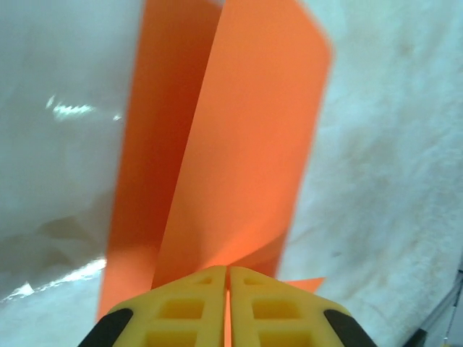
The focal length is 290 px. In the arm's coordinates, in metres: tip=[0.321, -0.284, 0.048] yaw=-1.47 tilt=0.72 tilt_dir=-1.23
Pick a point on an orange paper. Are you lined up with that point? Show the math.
Orange paper: pixel (248, 140)
Going straight down, the gripper lands at: (179, 241)
Offset right in the image ≈ 0.035 m
Offset up in the image ≈ 0.039 m
Image right, in the arm's axes = (cos(yaw), sin(yaw)) = (cos(-1.47), sin(-1.47)) = (0.101, -0.995)
Image up, in the arm's axes = (-sin(yaw), cos(yaw)) = (0.995, 0.101)
Move = offset right · image right + offset up · image up = 0.035 · (0.101, -0.995) + 0.039 · (0.995, 0.101) = (0.042, -0.031) m
New position = tip + move = (0.321, -0.284) + (0.042, -0.031) = (0.363, -0.315) m
Distance to move = √(0.042² + (-0.031)²) = 0.052 m
Lined up (within 0.02 m)? 0.052 ≥ 0.02, so no
